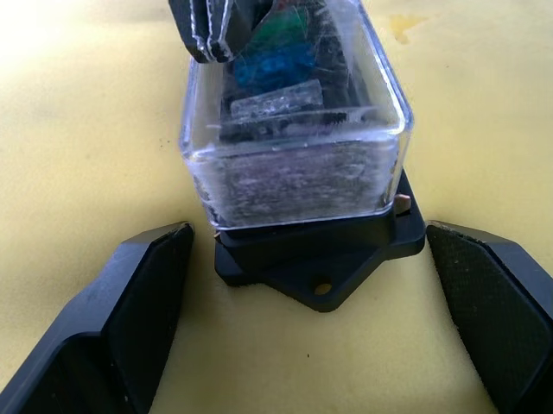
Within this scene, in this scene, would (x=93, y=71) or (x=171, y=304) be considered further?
(x=93, y=71)

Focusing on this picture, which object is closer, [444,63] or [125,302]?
[125,302]

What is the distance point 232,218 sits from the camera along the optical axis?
0.074 metres

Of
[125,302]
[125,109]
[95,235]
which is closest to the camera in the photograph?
[125,302]

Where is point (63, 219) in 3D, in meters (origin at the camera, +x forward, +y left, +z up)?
(0.104, 0.066, -0.004)

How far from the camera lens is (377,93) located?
69mm

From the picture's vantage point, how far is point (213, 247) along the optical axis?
100 millimetres

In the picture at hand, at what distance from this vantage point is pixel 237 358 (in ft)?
0.276

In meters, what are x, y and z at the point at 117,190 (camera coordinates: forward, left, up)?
(0.113, 0.053, 0.005)

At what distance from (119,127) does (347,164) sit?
0.331ft

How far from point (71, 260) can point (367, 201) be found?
82 mm

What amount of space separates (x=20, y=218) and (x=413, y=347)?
4.83 inches

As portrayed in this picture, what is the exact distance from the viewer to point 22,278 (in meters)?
0.096

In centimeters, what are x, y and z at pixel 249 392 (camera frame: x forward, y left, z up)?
(8.0, 0.6, -4.4)

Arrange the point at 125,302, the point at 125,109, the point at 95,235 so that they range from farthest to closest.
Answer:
the point at 125,109 > the point at 95,235 > the point at 125,302

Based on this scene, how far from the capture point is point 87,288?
0.210 feet

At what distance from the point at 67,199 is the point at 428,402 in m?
0.117

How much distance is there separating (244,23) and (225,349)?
7.5 cm

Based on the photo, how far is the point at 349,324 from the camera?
0.288 ft

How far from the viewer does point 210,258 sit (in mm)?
97

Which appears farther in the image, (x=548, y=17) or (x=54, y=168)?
(x=548, y=17)

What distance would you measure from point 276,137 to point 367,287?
50 millimetres

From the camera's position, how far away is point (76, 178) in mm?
114
